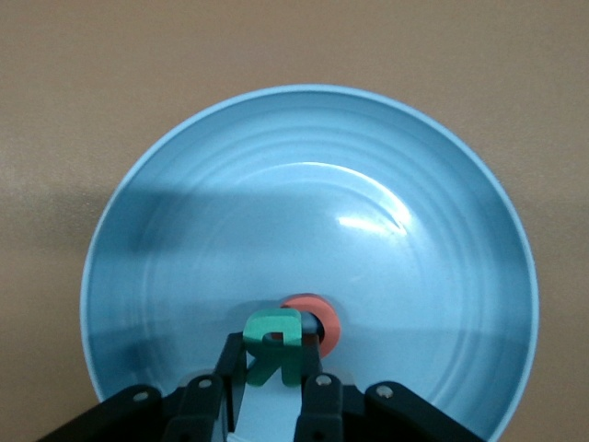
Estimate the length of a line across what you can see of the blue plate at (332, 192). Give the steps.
True size ≈ 18.6 cm
Edges: (96, 229), (535, 275)
Size in pixels = √((535 − 96)² + (275 − 229)²) = 441 px
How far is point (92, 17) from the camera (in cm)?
17.3
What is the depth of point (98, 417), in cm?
9.9
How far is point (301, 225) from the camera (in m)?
0.171
